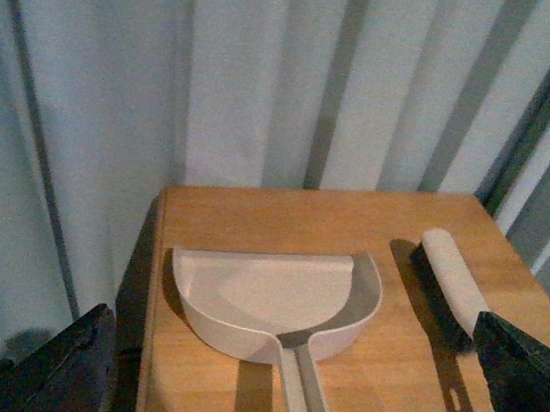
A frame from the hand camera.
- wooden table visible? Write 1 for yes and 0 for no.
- 1
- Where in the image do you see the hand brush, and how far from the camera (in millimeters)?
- (453, 274), 488 mm
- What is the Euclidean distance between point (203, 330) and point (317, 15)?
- Roughly 374 mm in a straight line.
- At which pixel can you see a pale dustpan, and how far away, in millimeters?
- (271, 304), 505 mm
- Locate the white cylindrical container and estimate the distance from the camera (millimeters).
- I don't see any white cylindrical container in this image.
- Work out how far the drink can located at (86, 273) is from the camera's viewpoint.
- I don't see the drink can anywhere in the frame.
